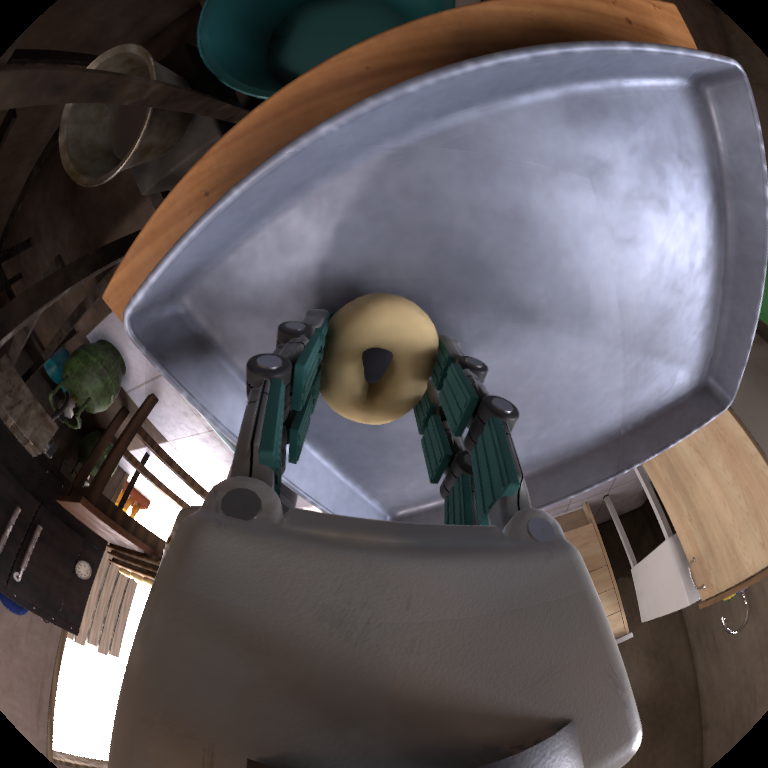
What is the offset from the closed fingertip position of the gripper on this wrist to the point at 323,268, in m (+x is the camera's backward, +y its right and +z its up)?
(0.002, -0.027, 0.058)

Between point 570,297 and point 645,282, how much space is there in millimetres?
65

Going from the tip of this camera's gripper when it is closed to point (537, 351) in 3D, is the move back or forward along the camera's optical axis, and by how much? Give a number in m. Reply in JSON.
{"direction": "forward", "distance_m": 0.029}

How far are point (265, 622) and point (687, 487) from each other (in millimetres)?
1361

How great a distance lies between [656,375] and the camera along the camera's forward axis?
0.189m

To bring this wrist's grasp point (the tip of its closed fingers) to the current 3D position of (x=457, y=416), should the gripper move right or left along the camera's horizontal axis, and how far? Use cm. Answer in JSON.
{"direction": "right", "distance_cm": 3.2}

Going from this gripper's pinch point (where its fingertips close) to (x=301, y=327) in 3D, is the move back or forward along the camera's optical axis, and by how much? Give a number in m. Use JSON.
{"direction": "back", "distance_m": 0.029}

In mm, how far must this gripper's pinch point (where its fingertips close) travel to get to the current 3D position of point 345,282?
54

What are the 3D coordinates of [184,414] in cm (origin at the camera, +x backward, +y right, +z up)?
(-100.8, -78.0, -11.9)

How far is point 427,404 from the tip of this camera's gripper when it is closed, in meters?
0.029

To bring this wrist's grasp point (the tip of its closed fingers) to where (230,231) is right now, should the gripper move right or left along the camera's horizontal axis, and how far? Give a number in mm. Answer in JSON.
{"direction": "left", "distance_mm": 69}

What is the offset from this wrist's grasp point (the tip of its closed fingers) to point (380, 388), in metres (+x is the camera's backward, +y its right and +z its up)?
(-0.012, 0.002, -0.004)

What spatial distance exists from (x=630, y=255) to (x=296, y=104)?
0.203m

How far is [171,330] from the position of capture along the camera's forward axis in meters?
0.149

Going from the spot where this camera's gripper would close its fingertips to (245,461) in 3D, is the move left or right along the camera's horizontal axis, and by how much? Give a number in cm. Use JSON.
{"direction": "left", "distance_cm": 2.7}

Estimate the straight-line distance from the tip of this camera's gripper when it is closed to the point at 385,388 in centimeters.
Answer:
1.1

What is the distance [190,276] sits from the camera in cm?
13.9

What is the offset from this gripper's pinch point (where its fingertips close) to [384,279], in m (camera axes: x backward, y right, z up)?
(-0.003, 0.004, 0.052)

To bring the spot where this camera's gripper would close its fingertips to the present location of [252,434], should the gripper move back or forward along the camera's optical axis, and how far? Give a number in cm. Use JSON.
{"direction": "back", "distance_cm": 8.4}

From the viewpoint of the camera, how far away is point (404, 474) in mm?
257
